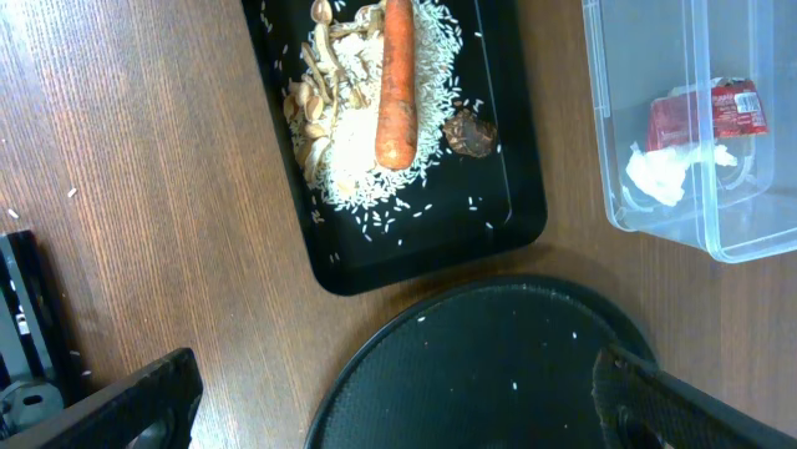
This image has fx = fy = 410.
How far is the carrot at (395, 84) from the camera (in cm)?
27.3
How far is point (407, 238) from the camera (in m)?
0.34
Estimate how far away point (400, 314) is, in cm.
33.2
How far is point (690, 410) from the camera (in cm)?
6.5
